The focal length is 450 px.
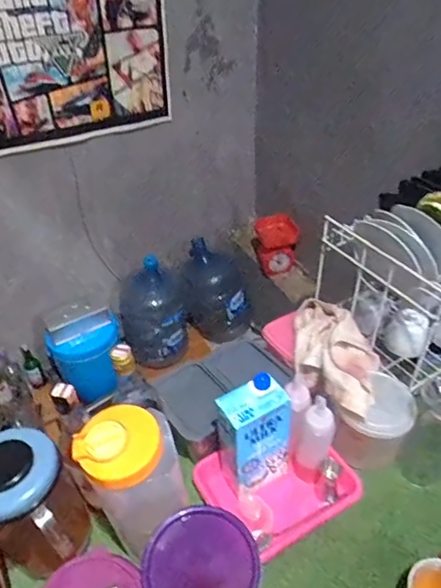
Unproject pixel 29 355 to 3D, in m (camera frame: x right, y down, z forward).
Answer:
(-0.769, 0.249, 1.815)

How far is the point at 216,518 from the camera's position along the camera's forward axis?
0.538 meters

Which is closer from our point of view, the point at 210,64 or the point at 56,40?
the point at 56,40

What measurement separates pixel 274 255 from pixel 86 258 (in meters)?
0.743

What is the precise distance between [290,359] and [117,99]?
45.13 inches

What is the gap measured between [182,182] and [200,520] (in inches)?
59.03

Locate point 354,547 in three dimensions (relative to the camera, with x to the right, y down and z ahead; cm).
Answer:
(20.1, 37.9, 67.4)

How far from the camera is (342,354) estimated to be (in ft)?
2.420

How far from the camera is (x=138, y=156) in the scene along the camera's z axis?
5.537 feet

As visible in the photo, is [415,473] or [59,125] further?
[59,125]

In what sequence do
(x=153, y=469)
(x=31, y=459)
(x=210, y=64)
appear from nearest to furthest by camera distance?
(x=153, y=469)
(x=31, y=459)
(x=210, y=64)

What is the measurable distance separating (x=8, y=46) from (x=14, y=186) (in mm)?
416

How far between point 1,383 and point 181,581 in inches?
61.43

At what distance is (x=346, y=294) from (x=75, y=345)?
1.060 meters

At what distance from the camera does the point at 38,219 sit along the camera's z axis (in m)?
1.586

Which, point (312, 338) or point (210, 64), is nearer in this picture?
point (312, 338)

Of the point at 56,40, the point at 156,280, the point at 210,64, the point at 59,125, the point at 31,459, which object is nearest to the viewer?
the point at 31,459

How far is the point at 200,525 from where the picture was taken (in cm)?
53.2

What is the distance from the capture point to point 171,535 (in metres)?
0.522

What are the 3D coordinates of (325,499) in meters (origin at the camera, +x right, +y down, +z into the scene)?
(0.170, 0.333, 0.732)

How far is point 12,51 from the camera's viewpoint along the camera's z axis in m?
1.279

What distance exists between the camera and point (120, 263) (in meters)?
1.841

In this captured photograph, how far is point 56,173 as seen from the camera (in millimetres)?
1547
